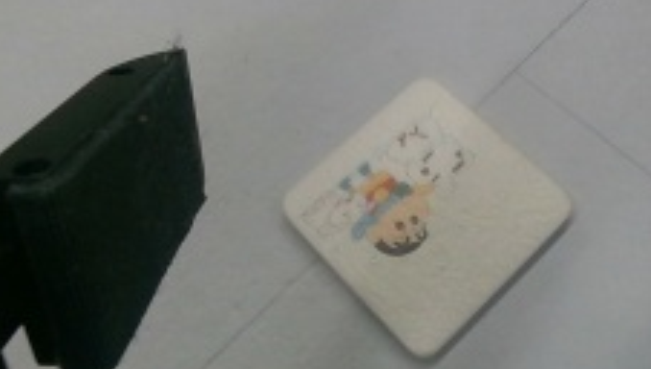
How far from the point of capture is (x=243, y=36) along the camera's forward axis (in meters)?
0.200

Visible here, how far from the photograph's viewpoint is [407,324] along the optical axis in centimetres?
15.3

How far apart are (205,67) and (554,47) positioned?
0.107 metres

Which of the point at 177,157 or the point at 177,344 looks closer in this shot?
the point at 177,157

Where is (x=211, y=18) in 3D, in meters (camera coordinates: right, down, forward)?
(-0.036, -0.054, 0.205)

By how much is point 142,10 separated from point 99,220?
0.151 meters

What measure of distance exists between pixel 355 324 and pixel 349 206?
3.0 cm

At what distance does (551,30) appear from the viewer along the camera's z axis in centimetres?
18.0

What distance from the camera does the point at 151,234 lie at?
3.55 inches

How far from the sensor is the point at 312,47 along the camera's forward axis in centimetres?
19.4

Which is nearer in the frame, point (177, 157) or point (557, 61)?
point (177, 157)

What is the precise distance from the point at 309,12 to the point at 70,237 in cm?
14.1

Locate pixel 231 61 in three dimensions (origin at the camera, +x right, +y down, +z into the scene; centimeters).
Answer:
(-2.8, -3.8, 19.7)

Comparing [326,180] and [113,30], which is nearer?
[326,180]

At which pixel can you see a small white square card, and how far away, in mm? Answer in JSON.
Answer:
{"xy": [430, 217], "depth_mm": 161}

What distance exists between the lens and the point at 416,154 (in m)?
0.168

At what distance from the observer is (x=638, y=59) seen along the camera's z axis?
0.171 m

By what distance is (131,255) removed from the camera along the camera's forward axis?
8.6 centimetres
